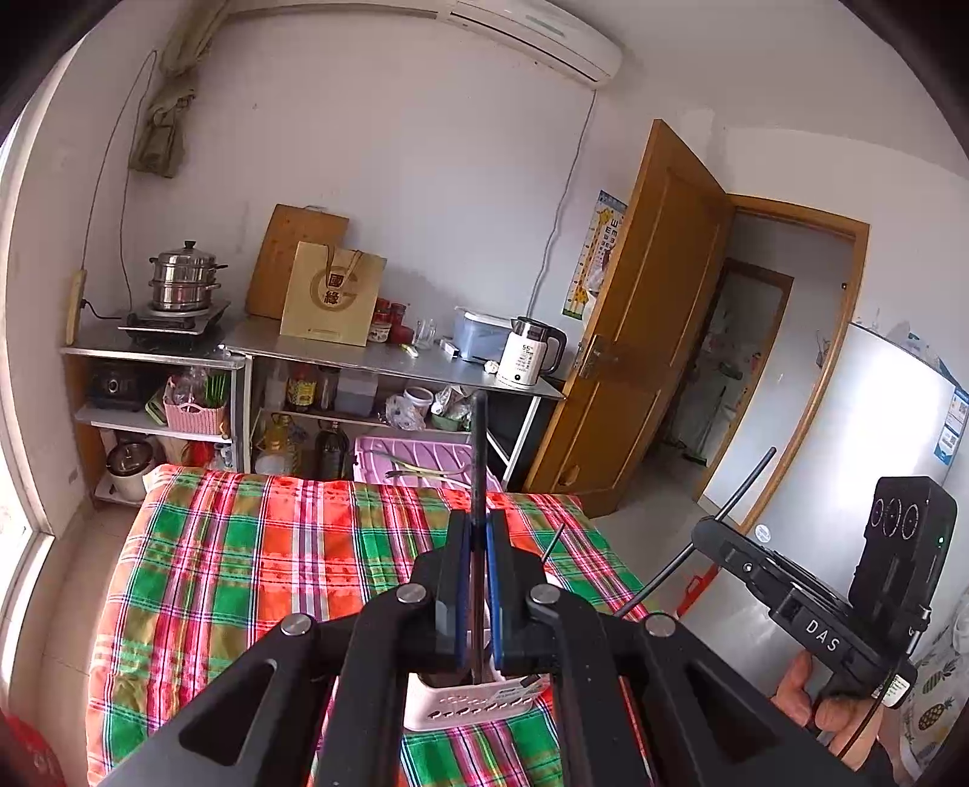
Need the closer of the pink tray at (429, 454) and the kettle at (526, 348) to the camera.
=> The kettle
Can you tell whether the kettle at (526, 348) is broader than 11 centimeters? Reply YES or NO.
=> YES
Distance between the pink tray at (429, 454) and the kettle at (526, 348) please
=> About 59 centimeters
